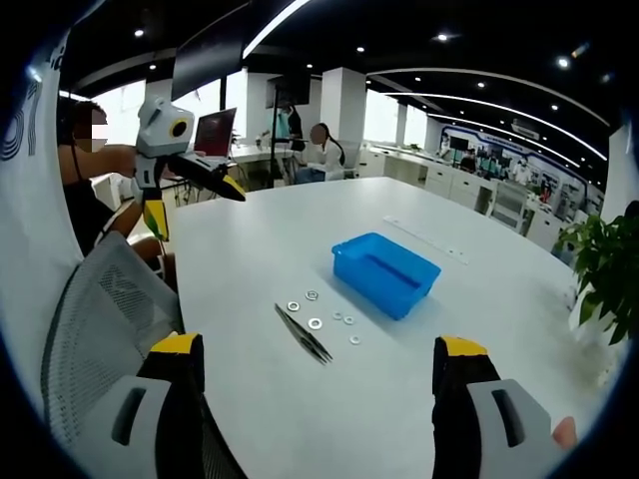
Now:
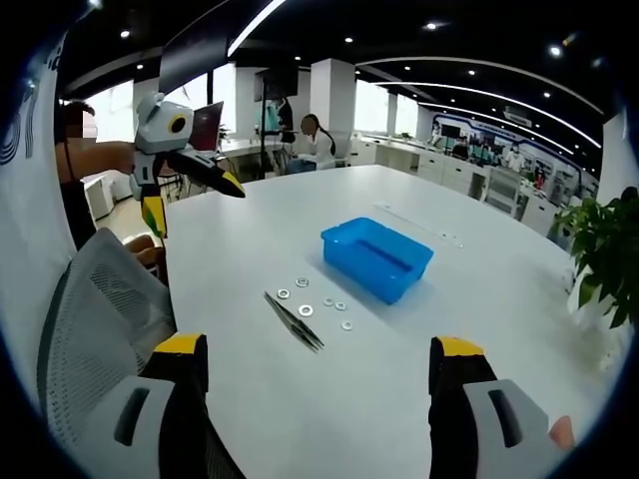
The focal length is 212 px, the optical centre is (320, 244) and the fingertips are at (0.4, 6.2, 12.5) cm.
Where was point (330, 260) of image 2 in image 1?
[340, 275]
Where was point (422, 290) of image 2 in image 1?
[429, 307]
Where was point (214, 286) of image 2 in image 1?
[223, 294]
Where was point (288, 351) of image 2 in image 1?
[296, 363]
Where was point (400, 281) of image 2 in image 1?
[408, 298]
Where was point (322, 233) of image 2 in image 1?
[333, 247]
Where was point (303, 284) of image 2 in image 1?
[312, 298]
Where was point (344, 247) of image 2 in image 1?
[354, 262]
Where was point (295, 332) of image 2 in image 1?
[305, 345]
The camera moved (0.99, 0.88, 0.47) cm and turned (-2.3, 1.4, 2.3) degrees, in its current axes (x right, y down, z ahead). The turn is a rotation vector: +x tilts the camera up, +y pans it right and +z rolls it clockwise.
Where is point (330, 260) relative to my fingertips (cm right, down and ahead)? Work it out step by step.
Same point in image 1: (340, 275)
Lens distortion: small
With the camera's turn undone = (340, 275) rotated by (2.3, -1.4, -2.3) degrees = (336, 266)
Parallax in x = 336 - 330 = 6 px, too small to triangulate
Depth ≈ 37.2 cm
Right of the camera = (x - centre x) × depth / focal length = (330 - 320) × 37.2 / 212 = 1.8 cm
Down from the camera = (y - centre y) × depth / focal length = (260 - 244) × 37.2 / 212 = 2.8 cm
Offset = (right, down, depth) - fingertips = (1.8, 2.8, 37.2) - (0.4, 6.2, 12.5) = (1.4, -3.4, 24.7) cm
Between the fingers? no
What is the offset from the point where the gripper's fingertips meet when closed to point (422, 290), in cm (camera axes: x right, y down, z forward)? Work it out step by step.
Same point in image 1: (429, 307)
Lens distortion: too large to triangulate
Depth ≈ 32.0 cm
Right of the camera ≈ 17.1 cm
Down from the camera ≈ 7.8 cm
Offset = (right, down, depth) - fingertips = (17.1, 7.8, 32.0) - (0.4, 6.2, 12.5) = (16.7, 1.6, 19.5) cm
Between the fingers? no
